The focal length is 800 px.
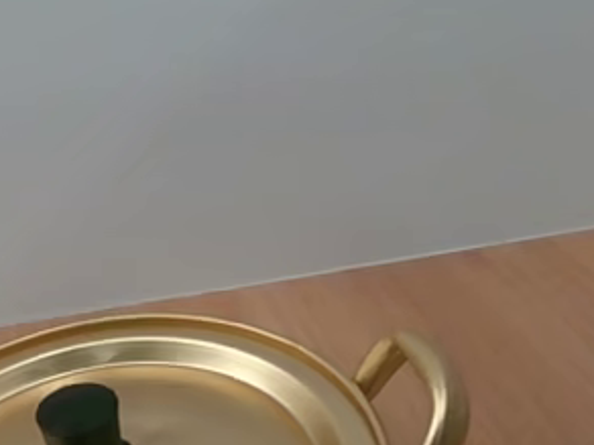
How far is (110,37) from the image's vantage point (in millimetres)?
375

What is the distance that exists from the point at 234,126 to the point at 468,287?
0.489ft

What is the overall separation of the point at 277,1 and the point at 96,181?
5.00 inches

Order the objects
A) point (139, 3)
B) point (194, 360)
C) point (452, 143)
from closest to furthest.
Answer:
point (194, 360), point (139, 3), point (452, 143)

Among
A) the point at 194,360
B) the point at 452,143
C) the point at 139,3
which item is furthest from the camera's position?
the point at 452,143

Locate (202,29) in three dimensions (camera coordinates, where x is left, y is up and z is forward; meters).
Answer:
(0.046, 0.092, 0.385)

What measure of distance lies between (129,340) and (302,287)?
0.577ft

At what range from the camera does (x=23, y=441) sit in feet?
0.78

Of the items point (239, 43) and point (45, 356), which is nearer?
point (45, 356)

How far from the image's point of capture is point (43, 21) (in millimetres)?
364

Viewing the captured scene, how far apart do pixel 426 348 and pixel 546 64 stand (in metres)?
0.26

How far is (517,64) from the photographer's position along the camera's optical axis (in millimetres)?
433

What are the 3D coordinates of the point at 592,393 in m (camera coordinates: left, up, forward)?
(-0.124, -0.073, 0.350)

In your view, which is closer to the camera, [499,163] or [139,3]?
[139,3]

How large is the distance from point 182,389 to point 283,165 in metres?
0.19

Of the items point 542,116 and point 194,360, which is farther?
point 542,116

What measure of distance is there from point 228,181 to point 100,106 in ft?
0.26

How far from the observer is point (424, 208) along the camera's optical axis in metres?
0.46

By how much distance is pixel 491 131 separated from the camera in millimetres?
446

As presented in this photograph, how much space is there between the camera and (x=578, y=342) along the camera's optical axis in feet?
1.26

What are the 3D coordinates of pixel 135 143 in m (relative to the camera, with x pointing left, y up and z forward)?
(0.083, 0.040, 0.401)

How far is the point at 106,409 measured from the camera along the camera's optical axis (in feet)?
0.67

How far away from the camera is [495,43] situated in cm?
42.5
